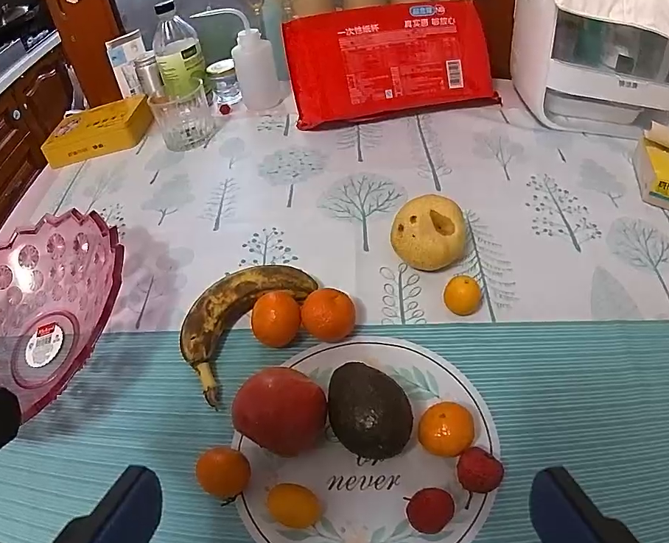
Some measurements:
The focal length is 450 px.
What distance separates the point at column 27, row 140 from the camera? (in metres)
About 1.405 m
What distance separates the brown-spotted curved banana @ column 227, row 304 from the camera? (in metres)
About 0.388 m
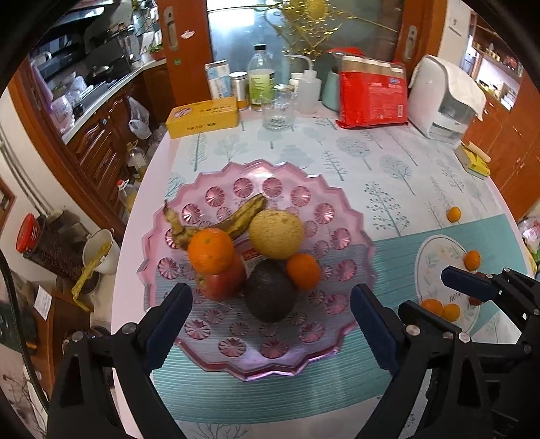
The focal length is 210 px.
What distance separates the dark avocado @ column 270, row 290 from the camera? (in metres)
About 0.206 m
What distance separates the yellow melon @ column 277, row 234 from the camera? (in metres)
About 0.229 m
